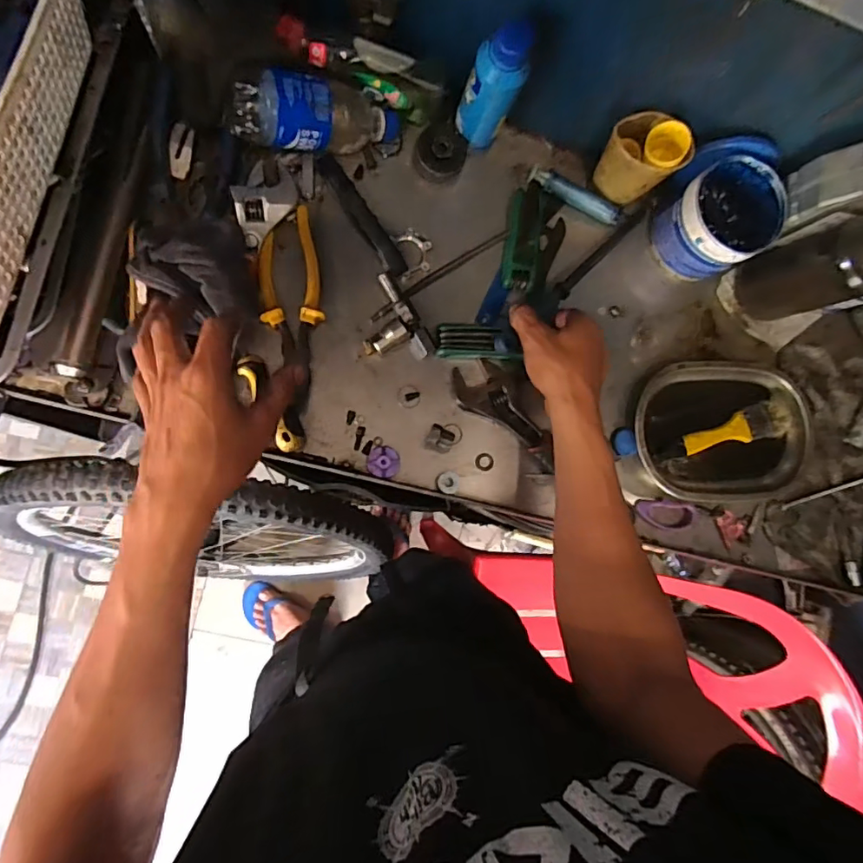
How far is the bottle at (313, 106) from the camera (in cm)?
52.1
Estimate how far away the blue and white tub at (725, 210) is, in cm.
57.7
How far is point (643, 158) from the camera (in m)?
0.532
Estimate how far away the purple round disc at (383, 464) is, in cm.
54.9
